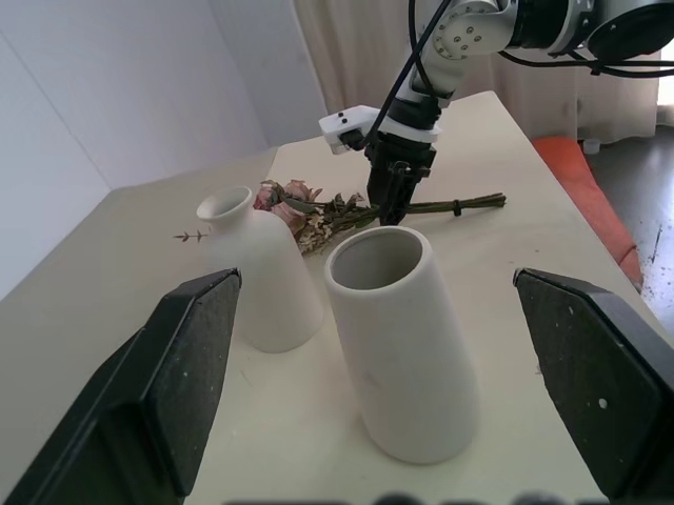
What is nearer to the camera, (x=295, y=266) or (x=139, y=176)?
(x=295, y=266)

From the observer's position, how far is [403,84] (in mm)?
389

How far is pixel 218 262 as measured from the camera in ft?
1.04

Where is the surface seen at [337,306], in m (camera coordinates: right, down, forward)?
(0.000, 0.026, 0.207)

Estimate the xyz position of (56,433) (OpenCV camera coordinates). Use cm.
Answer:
(-3.8, 2.4, 5.6)

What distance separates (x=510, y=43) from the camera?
1.152 ft

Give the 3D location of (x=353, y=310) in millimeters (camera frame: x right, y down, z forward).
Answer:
(8, 27, 200)

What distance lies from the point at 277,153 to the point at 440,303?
0.62 metres

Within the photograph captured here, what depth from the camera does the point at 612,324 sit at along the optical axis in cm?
6.8

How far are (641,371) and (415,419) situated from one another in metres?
0.18

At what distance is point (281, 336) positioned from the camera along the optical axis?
0.35 meters

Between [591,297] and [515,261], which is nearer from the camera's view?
[591,297]

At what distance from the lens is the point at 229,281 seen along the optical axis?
0.10 metres

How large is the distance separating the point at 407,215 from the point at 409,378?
285 mm

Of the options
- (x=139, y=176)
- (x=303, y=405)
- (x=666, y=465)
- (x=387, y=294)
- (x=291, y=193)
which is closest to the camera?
(x=666, y=465)

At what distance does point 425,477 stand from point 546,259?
0.22 m

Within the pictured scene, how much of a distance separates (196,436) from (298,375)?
0.28 m

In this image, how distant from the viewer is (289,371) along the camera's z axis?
1.134 ft

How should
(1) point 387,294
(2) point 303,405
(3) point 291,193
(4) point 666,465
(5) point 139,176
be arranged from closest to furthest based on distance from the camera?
(4) point 666,465
(1) point 387,294
(2) point 303,405
(3) point 291,193
(5) point 139,176

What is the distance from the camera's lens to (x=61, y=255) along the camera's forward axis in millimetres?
690

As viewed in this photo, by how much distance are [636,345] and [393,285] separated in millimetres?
131

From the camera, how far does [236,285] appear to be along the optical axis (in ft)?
0.34
